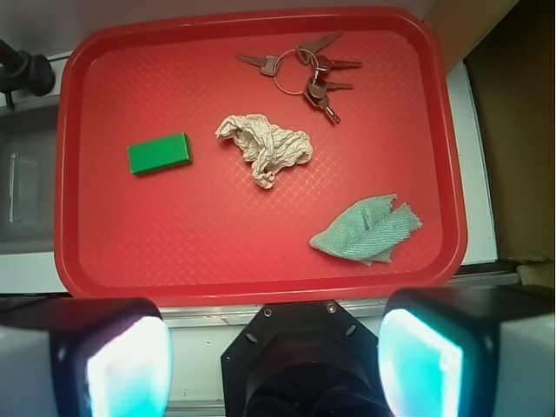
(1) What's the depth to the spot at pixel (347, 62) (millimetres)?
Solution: 303 mm
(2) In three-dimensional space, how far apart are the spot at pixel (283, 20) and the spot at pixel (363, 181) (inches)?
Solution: 7.7 in
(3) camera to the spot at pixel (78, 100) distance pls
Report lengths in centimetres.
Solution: 31.4 cm
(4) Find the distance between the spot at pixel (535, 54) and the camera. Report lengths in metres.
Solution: 0.212 m
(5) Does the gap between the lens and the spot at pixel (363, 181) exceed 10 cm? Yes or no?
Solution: Yes
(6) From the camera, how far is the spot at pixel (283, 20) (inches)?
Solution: 11.9 in
